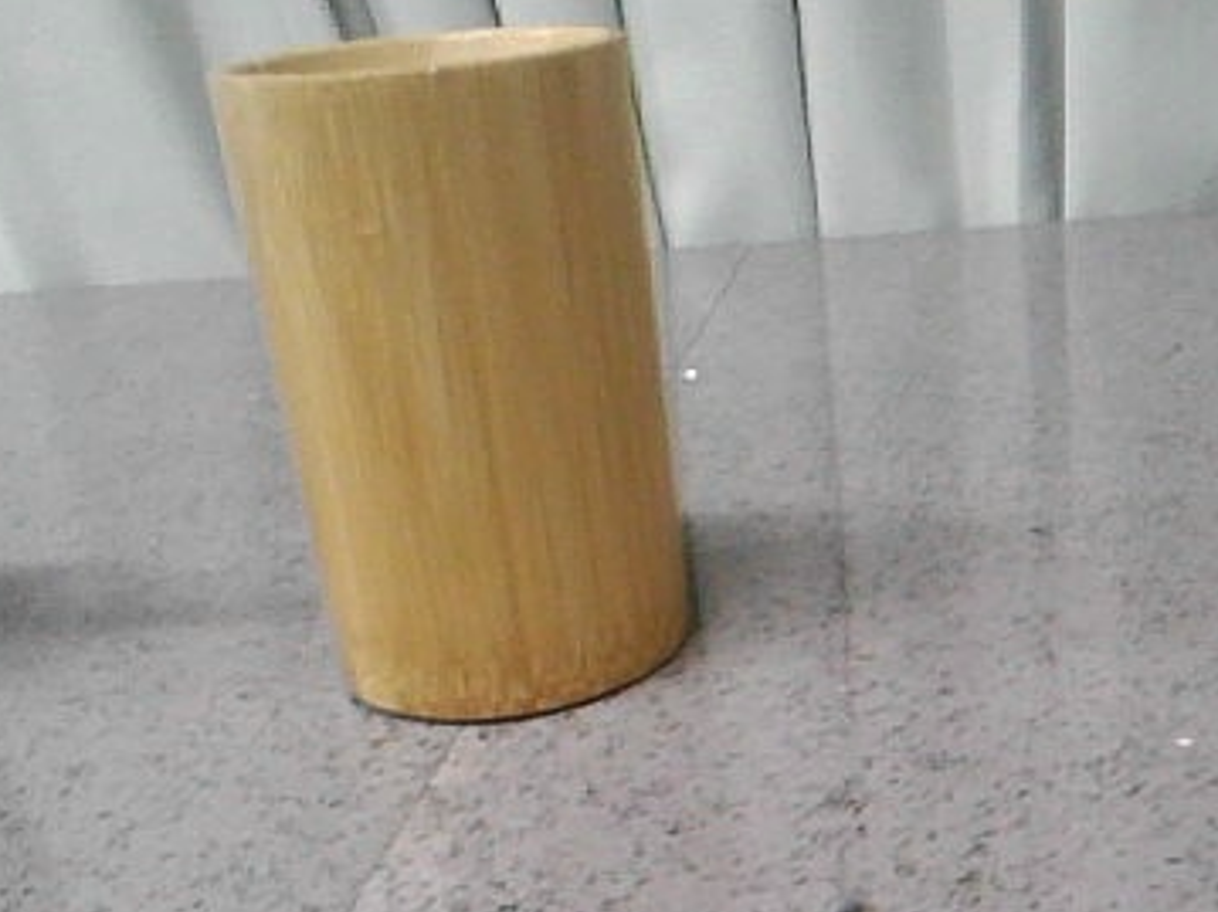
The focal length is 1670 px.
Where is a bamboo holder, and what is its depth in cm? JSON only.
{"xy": [439, 184], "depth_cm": 30.9}
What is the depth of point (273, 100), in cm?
30.6
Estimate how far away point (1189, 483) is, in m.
0.45
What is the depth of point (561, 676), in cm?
35.5
